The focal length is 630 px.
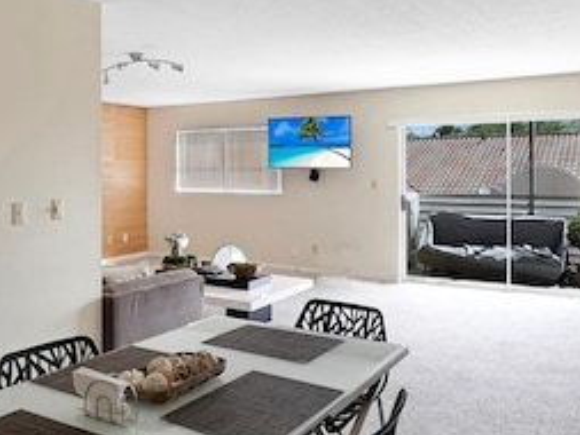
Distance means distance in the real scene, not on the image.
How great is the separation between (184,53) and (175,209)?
4276mm

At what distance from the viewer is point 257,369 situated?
80.1 inches

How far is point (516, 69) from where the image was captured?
6050 millimetres

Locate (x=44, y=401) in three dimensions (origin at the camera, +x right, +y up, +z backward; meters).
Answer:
(-0.68, -0.50, -1.73)

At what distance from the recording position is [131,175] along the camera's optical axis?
8.93 metres

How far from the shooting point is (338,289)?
7067 mm

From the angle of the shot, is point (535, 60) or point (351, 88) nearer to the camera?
point (535, 60)

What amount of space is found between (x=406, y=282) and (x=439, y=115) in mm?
1933

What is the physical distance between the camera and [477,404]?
148 inches

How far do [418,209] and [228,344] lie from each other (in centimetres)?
610

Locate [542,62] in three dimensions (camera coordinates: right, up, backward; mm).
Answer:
(2189, 1384, -5707)

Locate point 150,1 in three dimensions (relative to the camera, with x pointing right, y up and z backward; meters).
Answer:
(-0.79, 1.22, -3.40)

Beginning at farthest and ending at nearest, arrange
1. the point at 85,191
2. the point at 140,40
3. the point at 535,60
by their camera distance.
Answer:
the point at 535,60 → the point at 140,40 → the point at 85,191

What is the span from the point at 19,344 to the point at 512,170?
5.90 meters

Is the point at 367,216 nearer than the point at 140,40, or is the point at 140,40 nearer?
the point at 140,40

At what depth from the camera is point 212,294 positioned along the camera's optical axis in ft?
15.5

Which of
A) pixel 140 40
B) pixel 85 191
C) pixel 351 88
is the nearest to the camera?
pixel 85 191

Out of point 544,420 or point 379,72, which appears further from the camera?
point 379,72

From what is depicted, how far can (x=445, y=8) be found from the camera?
3.75m

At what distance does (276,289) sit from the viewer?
5.11 meters

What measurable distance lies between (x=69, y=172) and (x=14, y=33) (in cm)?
76

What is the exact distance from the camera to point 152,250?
30.7 ft

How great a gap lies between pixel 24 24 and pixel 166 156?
6179 mm
